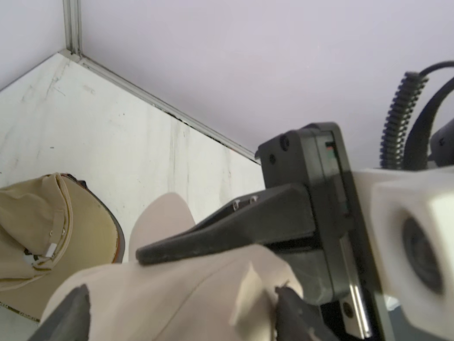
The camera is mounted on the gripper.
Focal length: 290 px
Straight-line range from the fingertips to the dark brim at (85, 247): 401 mm.
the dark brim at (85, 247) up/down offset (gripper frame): 254 mm down.
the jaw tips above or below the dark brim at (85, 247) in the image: Below.
